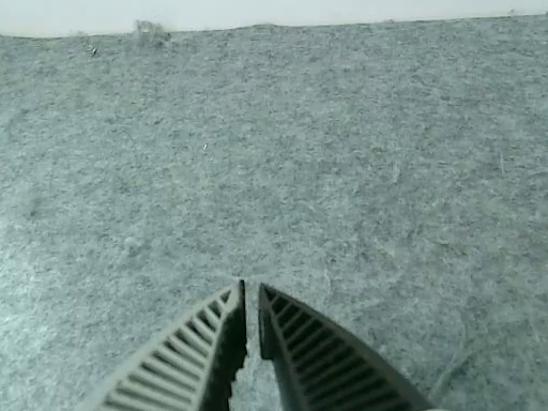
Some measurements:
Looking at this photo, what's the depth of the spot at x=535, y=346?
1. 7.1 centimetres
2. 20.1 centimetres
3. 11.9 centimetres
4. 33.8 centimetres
2.

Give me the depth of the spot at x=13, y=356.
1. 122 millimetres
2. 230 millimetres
2.

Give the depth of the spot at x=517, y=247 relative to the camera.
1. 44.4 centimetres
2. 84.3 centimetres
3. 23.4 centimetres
3.

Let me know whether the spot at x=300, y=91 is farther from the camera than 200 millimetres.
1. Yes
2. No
1.

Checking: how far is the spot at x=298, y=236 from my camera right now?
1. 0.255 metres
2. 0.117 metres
1.

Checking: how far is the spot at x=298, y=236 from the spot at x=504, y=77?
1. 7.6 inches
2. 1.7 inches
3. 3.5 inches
1.

